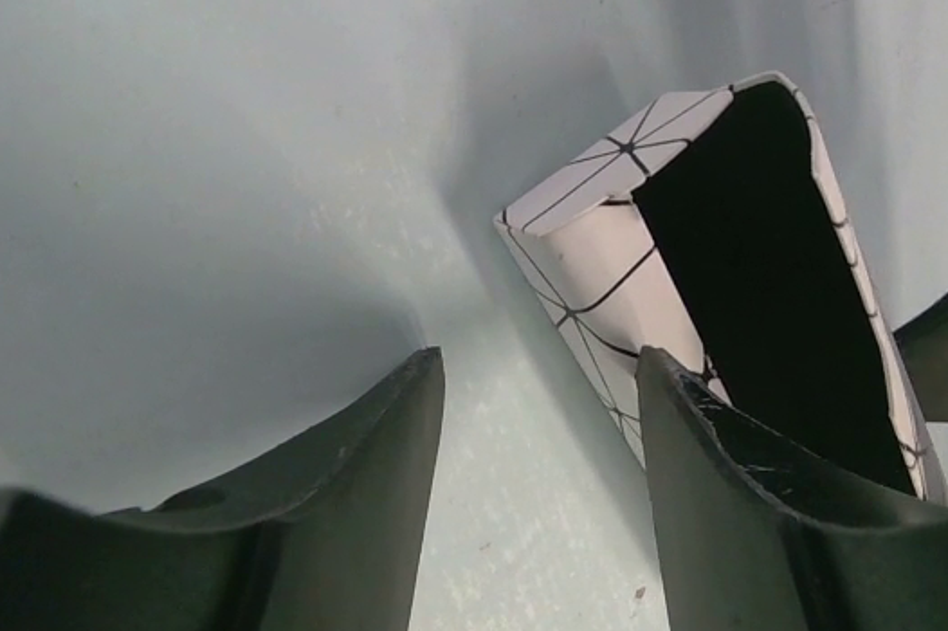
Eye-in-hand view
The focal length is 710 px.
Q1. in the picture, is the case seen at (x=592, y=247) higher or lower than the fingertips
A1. higher

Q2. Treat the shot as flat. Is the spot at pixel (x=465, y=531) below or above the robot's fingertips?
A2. below

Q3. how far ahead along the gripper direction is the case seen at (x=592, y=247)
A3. 0.8 cm

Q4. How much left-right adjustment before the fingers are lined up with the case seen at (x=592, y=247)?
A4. 1.1 cm to the right

